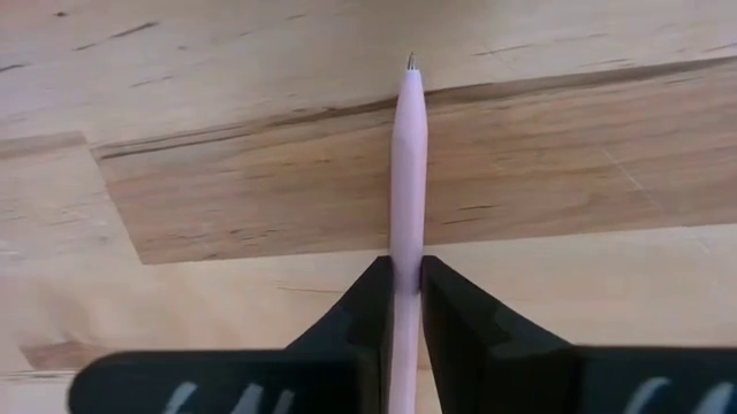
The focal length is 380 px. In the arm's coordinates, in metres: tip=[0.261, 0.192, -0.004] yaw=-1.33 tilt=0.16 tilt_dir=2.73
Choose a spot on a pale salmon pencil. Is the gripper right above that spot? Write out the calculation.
Pale salmon pencil: at (405, 207)
Where the gripper would land: (411, 259)
Offset right in the image ≈ -0.003 m
Offset up in the image ≈ 0.019 m
Image right, in the arm's axes = (cos(yaw), sin(yaw)) = (cos(-1.33), sin(-1.33)) = (0.238, -0.971)
Image up, in the arm's axes = (-sin(yaw), cos(yaw)) = (0.971, 0.238)
Move = offset right * image right + offset up * image up = -0.003 * (0.238, -0.971) + 0.019 * (0.971, 0.238) = (0.018, 0.007) m
Goal = tip + move = (0.261, 0.192) + (0.018, 0.007) = (0.279, 0.199) m
Length of the move = sqrt(0.018^2 + 0.007^2) = 0.019 m
Lined up (within 0.02 m)? 0.019 < 0.02, so yes
